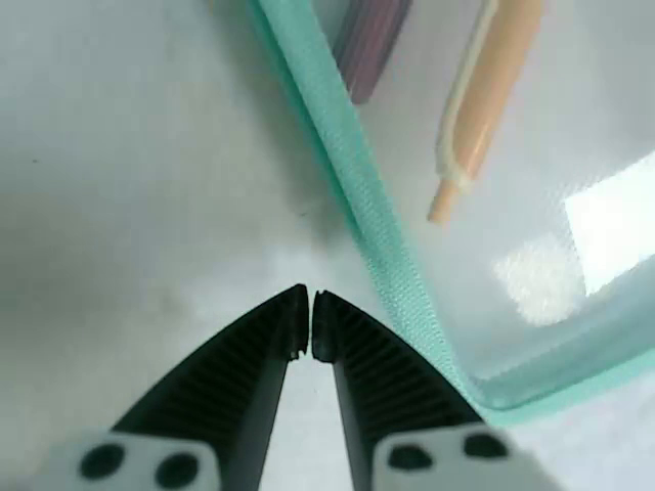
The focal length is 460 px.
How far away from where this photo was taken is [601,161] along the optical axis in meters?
0.163

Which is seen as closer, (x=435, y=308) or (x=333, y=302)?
(x=333, y=302)

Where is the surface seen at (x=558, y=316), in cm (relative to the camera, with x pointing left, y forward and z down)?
(-8.4, 17.5, 2.7)

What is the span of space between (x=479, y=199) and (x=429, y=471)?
0.355 ft

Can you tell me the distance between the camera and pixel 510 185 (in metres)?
0.162

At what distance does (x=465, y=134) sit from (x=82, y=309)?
0.142 m

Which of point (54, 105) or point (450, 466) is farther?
point (54, 105)

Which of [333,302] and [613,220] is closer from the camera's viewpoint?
[333,302]

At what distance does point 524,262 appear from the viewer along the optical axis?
17.0 cm

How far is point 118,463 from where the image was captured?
7.3cm

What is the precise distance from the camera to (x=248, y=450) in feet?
0.295

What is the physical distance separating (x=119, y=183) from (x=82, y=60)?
0.124ft

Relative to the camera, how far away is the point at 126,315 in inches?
6.18

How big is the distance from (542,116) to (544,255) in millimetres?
49

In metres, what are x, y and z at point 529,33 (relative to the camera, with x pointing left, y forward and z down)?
(-0.063, 0.151, -0.069)

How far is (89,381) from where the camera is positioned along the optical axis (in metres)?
0.160

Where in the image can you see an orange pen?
(491, 83)

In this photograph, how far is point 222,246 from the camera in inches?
6.12
